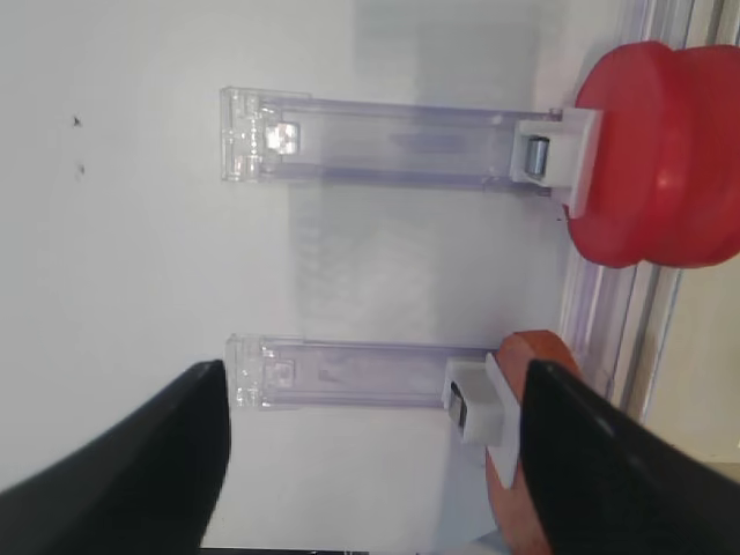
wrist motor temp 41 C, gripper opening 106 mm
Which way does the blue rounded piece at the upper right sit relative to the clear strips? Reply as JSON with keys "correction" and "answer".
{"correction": "the rounded piece is red, not blue", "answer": "at the right end of the upper strip"}
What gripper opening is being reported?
106 mm
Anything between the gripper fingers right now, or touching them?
Nothing clearly held or touched
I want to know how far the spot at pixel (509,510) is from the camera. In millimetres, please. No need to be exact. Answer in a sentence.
In this image, the depth of the spot at pixel (509,510) is roughly 234 mm.
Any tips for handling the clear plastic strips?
Grip gently; thin clear plastic may flex or crack
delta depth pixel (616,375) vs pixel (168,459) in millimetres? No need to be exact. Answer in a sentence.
Along the viewing axis, pixel (616,375) lies beyond pixel (168,459) by 199 mm.
